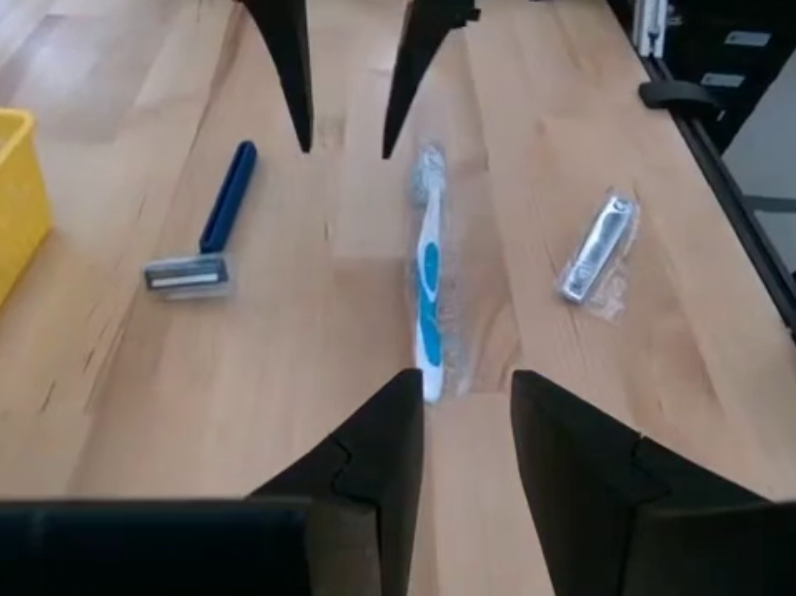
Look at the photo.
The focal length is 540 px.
<question>From the jaws, how far left or right is the dark blue razor at (213, 220)?
1: left by 0.118 m
2: right by 0.118 m</question>
<answer>1: left by 0.118 m</answer>
<question>From the jaws, how far left or right is the small silver tube at (600, 248)?
1: left by 0.087 m
2: right by 0.087 m</question>
<answer>2: right by 0.087 m</answer>
<question>After going 0.4 m forward, am I still short of the dark blue razor at (213, 220)?
1: No
2: Yes</question>
<answer>1: No</answer>
<question>Along the approach direction, how far must the gripper still advance to reach the small silver tube at (600, 248)?
1: 0.190 m
2: 0.271 m</question>
<answer>1: 0.190 m</answer>
